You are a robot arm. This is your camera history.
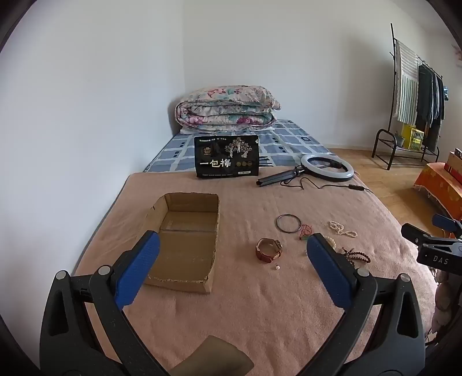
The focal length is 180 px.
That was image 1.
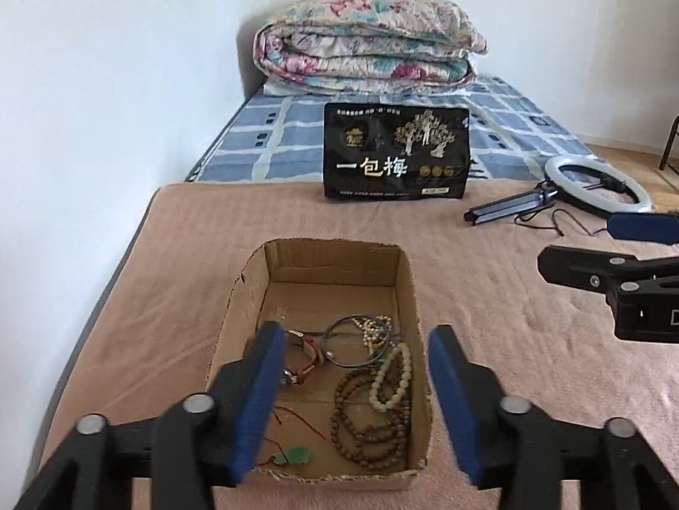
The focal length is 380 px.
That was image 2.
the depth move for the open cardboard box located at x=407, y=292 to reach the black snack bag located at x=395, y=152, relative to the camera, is farther
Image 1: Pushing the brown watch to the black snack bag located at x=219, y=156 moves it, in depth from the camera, farther
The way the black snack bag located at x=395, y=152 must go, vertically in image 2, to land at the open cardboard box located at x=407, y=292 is down.
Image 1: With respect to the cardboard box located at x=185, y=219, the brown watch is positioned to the right in the frame.
